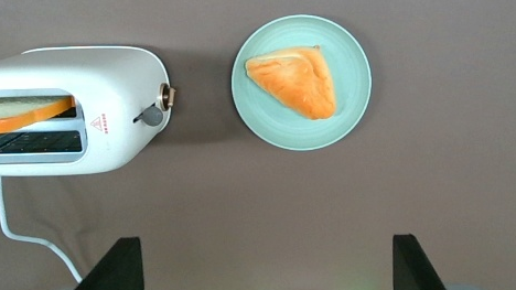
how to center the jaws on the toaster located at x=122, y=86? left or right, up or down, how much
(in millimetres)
192 millimeters left, 11 millimeters up
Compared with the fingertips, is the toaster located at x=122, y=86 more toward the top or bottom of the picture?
top
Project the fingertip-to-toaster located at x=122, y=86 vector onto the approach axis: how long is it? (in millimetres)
around 333 millimeters
